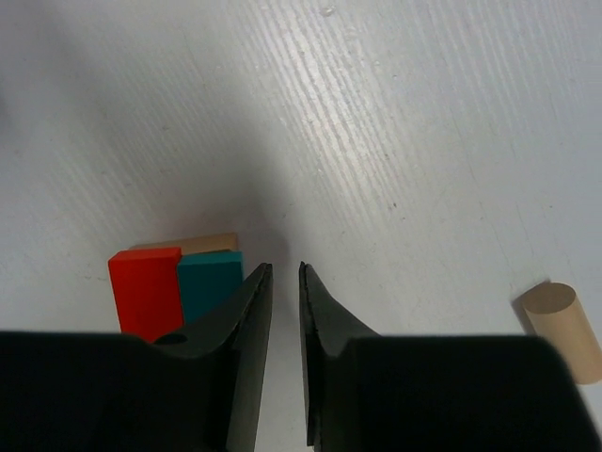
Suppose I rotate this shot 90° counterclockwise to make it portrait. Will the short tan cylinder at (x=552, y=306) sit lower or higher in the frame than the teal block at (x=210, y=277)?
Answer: Higher
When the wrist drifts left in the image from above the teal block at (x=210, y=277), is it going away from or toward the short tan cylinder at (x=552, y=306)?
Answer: Away from
